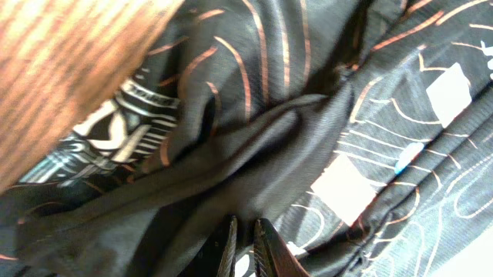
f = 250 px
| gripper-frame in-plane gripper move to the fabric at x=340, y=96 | Right by 3.1 centimeters; up by 4.9 centimeters |
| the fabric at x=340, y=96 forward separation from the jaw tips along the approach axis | 0.8 centimeters |
